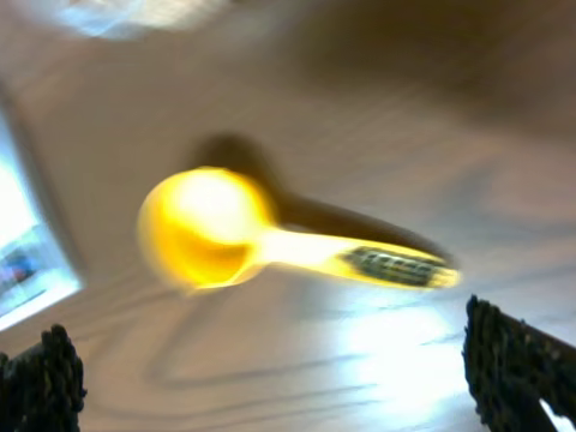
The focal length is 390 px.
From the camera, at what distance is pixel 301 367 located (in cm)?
24.0

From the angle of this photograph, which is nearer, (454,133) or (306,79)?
(454,133)

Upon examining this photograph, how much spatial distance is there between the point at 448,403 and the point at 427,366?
0.021 meters

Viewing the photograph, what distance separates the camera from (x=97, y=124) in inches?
10.92

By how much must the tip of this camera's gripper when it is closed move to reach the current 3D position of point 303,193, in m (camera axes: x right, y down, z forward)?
(0.016, -0.047, 0.128)

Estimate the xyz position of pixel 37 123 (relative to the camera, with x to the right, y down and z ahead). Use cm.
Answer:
(-20.7, -7.7, 30.4)

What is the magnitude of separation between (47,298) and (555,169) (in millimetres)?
354

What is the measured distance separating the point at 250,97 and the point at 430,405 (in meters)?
0.196

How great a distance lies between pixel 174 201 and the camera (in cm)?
24.1

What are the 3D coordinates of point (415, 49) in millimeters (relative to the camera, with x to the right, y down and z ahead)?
(60, -79, 190)

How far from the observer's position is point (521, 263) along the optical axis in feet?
0.610

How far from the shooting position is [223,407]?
26.9 centimetres

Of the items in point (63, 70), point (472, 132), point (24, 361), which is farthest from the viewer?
point (63, 70)

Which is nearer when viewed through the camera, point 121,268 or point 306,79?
point 306,79

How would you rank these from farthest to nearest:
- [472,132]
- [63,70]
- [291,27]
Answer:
[63,70] → [291,27] → [472,132]

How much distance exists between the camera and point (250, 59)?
0.223 meters

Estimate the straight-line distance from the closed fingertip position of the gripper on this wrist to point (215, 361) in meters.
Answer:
0.189

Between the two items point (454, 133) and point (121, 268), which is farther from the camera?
point (121, 268)

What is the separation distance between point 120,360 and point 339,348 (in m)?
0.187

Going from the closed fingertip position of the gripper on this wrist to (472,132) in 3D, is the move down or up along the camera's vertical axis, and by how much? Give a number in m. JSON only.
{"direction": "up", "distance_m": 0.073}

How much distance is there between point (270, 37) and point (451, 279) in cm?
16.0

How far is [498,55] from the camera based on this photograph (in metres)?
0.177

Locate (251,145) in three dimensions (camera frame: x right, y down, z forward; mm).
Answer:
(-22, -42, 231)

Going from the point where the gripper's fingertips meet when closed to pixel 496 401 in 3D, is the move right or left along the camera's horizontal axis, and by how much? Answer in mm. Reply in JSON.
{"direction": "right", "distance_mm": 52}

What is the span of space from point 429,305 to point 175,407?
203mm

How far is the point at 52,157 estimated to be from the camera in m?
0.303

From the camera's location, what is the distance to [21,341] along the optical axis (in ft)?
1.179
